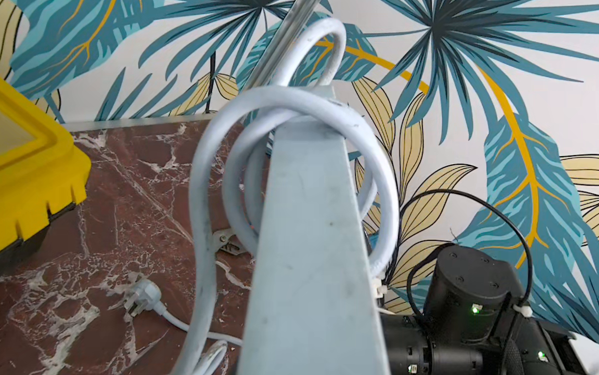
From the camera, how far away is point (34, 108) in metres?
0.318

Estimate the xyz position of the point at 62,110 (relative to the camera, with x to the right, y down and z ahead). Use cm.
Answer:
(-39.0, -12.0, 55.6)

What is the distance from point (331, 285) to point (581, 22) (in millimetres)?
698

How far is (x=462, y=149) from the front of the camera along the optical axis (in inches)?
26.02

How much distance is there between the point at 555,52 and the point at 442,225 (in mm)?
358

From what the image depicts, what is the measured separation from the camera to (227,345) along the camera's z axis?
481 millimetres

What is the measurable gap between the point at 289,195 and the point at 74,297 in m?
0.434

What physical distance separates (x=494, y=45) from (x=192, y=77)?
599 mm

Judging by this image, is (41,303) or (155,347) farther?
(155,347)

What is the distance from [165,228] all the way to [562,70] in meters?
0.708

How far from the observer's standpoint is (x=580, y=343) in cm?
32.7

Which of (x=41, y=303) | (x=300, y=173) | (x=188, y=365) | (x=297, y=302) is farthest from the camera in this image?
(x=41, y=303)

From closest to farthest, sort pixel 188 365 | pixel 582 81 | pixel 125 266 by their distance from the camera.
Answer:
pixel 188 365 < pixel 125 266 < pixel 582 81

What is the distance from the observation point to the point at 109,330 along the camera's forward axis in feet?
1.367

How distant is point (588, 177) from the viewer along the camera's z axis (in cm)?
56.9

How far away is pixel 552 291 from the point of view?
25.04 inches

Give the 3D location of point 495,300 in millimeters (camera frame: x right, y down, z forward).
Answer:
(157, 84, 271)

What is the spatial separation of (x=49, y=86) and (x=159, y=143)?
0.192m

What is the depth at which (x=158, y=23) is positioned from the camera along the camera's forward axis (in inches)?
21.84

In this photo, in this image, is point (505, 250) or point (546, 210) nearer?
point (546, 210)

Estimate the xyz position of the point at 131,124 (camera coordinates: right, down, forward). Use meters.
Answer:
(-0.320, -0.113, 0.643)

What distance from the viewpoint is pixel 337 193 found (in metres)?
0.093
